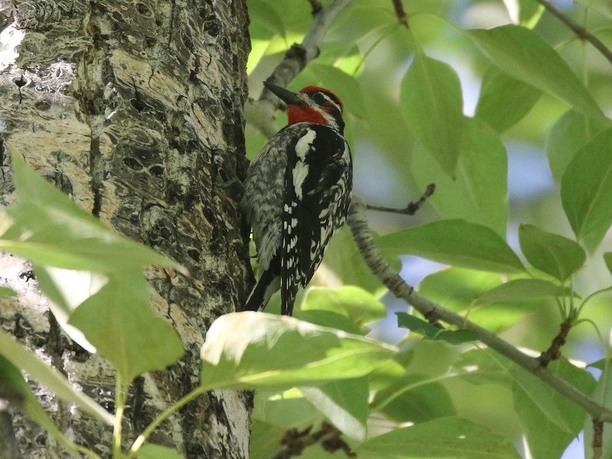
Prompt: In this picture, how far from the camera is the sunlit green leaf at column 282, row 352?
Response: About 102.3cm.

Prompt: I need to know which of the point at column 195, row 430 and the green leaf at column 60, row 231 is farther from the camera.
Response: The point at column 195, row 430.

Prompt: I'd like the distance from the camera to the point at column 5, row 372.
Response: About 108.1cm.

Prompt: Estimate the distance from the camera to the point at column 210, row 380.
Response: About 105.6cm.

